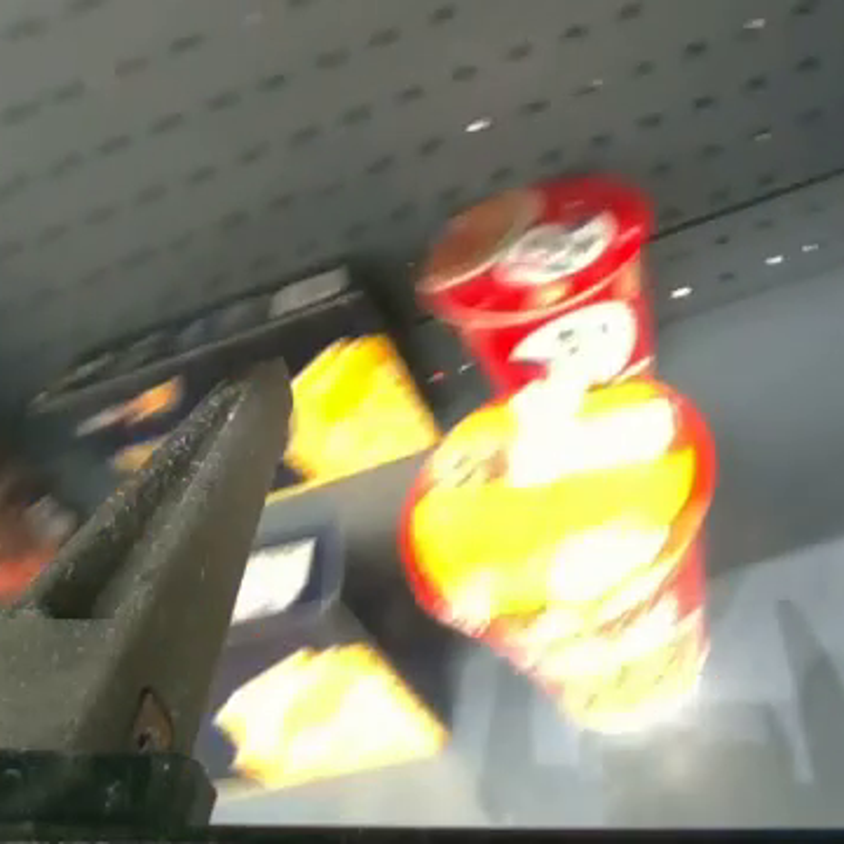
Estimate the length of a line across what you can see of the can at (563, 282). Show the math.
True span ≈ 8.8 cm
Edges: (424, 298), (640, 274)
Apparent span = √((640 − 424)² + (298 − 274)²) = 217 px
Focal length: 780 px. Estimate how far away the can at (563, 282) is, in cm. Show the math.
Depth = focal length × true span / apparent span = 780 × 8.8 / 217 = 31.6 cm
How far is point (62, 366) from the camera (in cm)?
37.7
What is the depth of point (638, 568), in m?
0.200
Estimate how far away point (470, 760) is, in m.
0.287
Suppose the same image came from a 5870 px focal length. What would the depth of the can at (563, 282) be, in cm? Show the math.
Depth = focal length × true span / apparent span = 5870 × 8.8 / 217 = 238.0 cm
